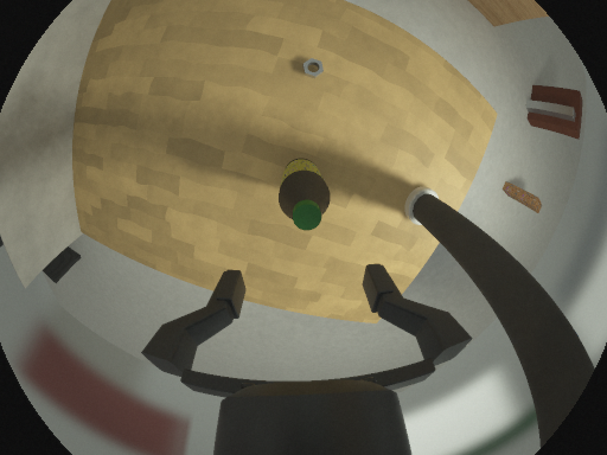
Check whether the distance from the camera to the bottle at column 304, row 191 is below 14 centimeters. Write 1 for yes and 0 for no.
0
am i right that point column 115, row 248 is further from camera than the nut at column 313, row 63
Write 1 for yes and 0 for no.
1
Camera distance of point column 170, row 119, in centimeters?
Approx. 30.3 centimeters.
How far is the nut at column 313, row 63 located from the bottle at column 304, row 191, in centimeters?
Approx. 25.0 centimeters.
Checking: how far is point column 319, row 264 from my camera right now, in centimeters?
Approx. 48.0 centimeters.
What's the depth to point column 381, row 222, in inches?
Approx. 17.1 inches.
